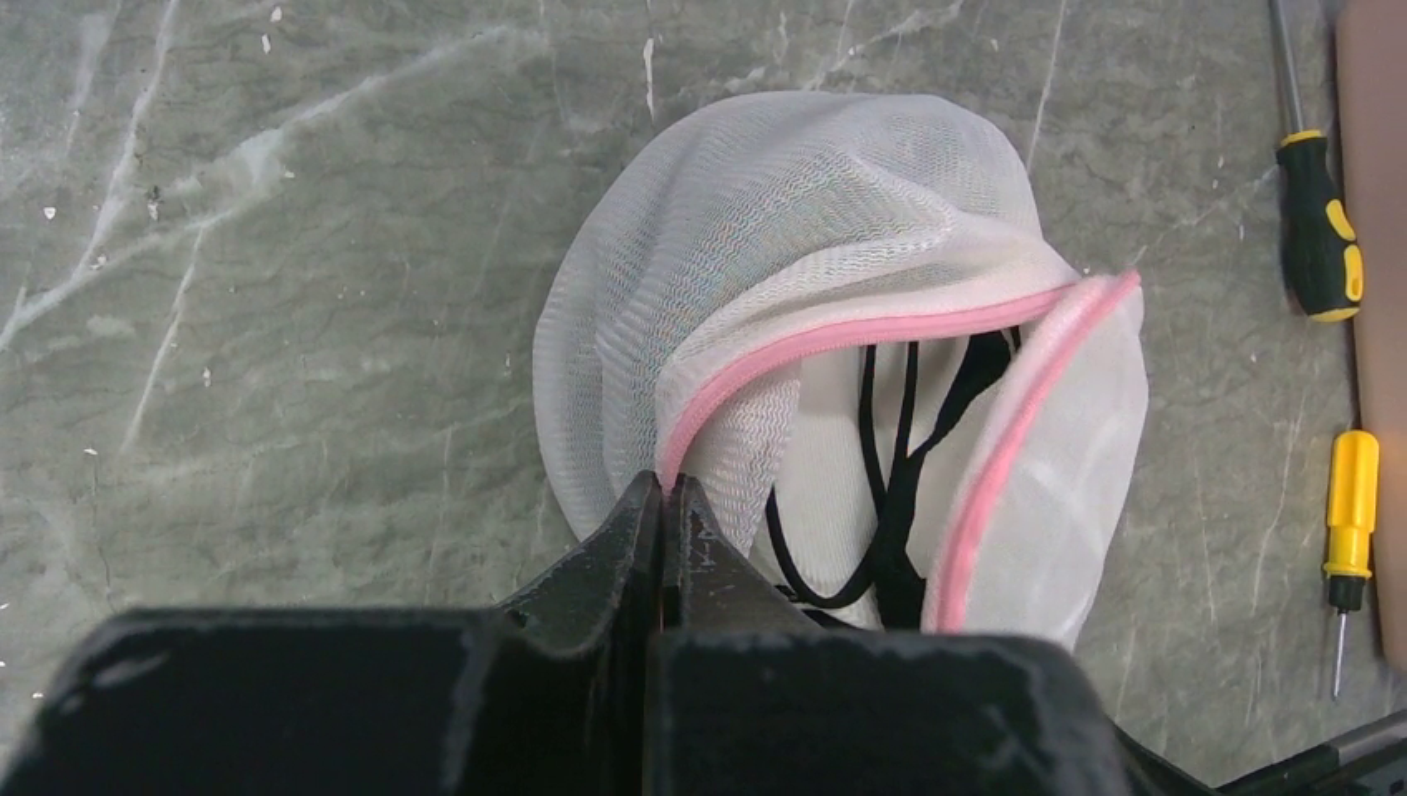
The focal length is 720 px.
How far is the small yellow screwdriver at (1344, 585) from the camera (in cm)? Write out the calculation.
Physical size ≈ 15.0 cm
Edges: (1335, 699), (1358, 429)
Size in the image = √((1358 - 1335)² + (699 - 429)²) = 271 px
Depth = focal length × physical size / size in the image = 720 × 15.0 / 271 = 39.9 cm
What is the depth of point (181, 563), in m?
0.177
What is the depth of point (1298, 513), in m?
0.387
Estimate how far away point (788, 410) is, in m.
0.140
